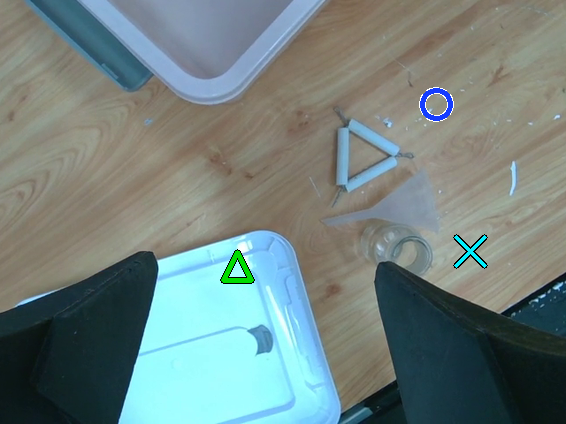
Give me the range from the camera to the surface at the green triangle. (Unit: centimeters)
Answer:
Depth: 37.5 cm.
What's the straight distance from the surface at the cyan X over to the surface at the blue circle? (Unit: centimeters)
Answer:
They're about 14.9 cm apart.
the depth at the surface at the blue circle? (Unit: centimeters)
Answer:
I'd say 37.6 cm.
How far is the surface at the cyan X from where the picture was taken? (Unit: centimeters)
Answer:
It's about 38.7 cm away.
